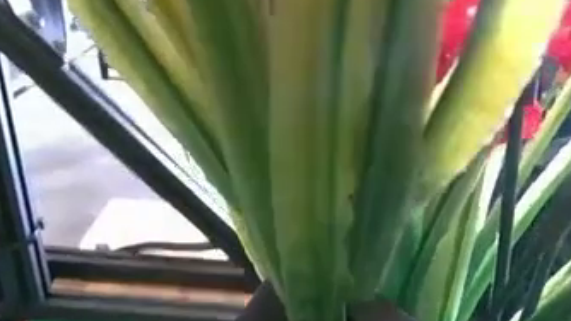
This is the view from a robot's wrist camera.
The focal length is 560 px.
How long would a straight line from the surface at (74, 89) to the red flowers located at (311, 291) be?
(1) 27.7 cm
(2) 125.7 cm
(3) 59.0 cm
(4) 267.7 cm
1
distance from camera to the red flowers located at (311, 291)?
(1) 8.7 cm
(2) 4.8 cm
1
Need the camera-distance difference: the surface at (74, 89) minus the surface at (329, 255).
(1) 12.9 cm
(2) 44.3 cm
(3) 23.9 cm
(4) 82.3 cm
3
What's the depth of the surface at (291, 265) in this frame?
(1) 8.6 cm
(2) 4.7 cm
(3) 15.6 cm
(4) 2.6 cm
1
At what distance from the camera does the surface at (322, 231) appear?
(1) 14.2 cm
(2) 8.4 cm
2
